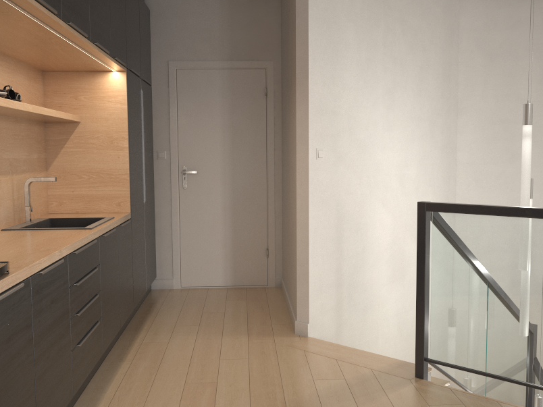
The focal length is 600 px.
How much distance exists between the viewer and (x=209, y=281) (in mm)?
5707

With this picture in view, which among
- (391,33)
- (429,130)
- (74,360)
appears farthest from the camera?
(429,130)

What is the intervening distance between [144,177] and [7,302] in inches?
117

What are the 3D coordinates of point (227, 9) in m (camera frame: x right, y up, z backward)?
(-0.40, 1.79, -5.51)

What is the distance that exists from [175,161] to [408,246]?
2.25 metres

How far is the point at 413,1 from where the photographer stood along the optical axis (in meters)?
4.98

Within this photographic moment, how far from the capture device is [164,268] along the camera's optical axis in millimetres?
5677

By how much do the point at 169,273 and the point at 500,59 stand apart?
3.73 meters

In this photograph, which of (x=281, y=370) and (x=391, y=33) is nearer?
(x=281, y=370)

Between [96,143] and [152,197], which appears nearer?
[96,143]

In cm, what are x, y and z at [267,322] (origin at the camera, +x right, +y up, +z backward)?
(-3, -90, -454)

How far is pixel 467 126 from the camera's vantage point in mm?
5709

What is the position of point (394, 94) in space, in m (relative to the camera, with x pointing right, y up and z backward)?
(0.99, 0.88, -4.84)

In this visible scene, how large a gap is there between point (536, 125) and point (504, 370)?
3389 mm

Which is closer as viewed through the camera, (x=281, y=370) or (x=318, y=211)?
(x=281, y=370)

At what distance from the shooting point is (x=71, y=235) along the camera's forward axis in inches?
124

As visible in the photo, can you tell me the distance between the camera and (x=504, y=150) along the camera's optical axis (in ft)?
18.9

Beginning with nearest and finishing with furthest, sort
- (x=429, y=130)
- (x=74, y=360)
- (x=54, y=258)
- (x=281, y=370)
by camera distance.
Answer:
(x=54, y=258) < (x=74, y=360) < (x=281, y=370) < (x=429, y=130)

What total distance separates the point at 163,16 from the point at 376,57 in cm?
209

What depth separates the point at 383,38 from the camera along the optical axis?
4.67 meters

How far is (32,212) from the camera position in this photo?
4.04 metres

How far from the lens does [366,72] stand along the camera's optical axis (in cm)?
452

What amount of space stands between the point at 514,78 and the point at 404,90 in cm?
143
